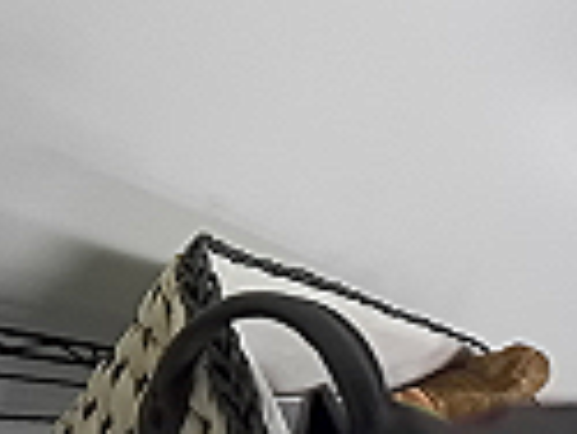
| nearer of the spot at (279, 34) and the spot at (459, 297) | The spot at (279, 34) |
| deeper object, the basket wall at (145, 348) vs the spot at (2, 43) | The spot at (2, 43) |
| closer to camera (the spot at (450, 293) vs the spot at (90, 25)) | The spot at (90, 25) |
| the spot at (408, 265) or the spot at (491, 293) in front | The spot at (408, 265) |
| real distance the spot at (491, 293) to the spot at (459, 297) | 2.6 inches |
